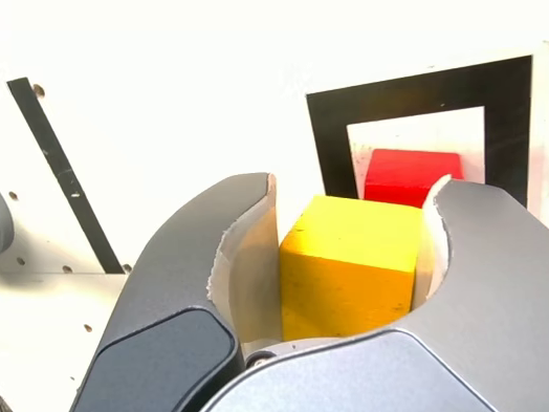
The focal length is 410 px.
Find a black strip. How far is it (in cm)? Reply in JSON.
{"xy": [20, 88], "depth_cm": 25.7}
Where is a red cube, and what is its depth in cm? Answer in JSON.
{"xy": [401, 177], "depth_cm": 17.1}
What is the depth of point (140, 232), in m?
0.29
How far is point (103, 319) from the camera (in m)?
0.35
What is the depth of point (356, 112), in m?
0.20
